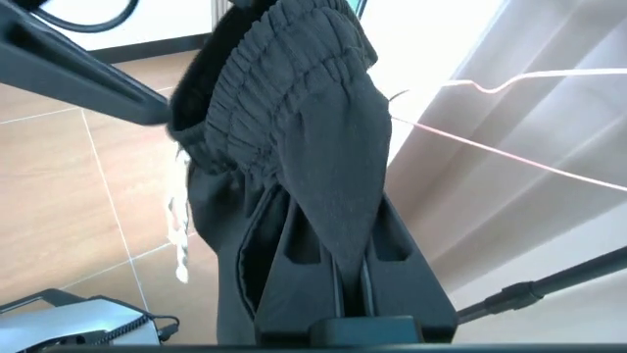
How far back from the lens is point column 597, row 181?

21.1in

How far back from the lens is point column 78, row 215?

44.3in

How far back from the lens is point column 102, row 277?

40.6in

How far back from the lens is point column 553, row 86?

21.4in

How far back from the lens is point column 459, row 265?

35.5in

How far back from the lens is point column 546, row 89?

21.9in

